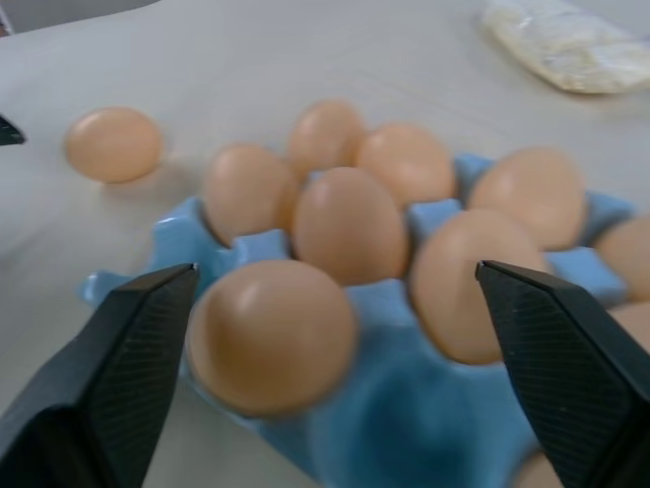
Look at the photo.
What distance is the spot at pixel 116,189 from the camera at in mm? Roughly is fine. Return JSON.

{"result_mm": 227}

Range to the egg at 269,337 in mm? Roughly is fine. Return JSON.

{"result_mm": 90}

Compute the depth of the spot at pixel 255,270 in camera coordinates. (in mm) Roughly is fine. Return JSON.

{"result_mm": 102}

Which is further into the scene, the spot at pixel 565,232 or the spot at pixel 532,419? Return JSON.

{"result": "spot at pixel 565,232"}

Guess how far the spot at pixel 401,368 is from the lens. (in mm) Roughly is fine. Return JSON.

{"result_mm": 102}

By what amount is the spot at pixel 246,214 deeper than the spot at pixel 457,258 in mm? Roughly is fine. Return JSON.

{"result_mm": 37}

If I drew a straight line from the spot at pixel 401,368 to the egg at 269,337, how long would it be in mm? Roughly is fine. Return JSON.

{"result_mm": 36}

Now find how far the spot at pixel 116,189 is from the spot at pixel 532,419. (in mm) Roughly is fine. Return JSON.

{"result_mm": 227}

